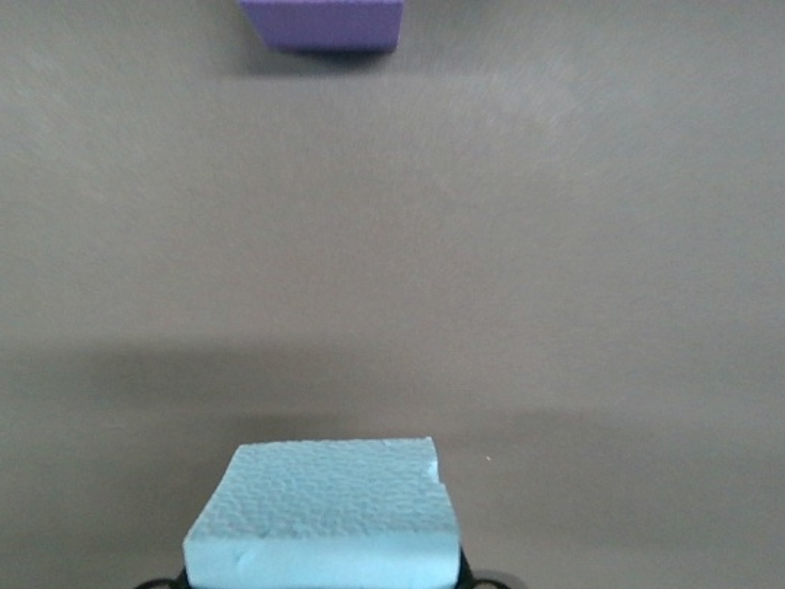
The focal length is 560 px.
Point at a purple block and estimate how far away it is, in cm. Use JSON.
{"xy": [323, 22], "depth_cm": 22.9}
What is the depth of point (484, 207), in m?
0.272
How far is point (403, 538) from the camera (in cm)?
12.2
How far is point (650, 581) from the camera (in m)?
0.315
